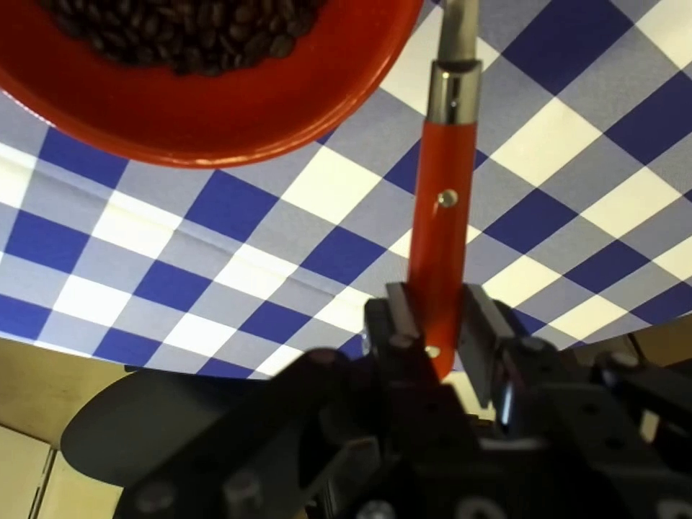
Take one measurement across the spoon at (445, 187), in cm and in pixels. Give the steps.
Real size ≈ 1.5 cm
Edges: (416, 185), (470, 190)
Size in the image = √((470 - 416)² + (190 - 185)²) = 54 px
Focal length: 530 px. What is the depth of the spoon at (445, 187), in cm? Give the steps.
Distance from the camera = focal length · real size / size in the image = 530 · 1.5 / 54 = 14.7 cm
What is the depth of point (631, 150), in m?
0.290
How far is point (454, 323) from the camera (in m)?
0.160
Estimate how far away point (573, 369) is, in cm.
12.6
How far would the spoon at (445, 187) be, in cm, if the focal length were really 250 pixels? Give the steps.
Distance from the camera = focal length · real size / size in the image = 250 · 1.5 / 54 = 6.9 cm
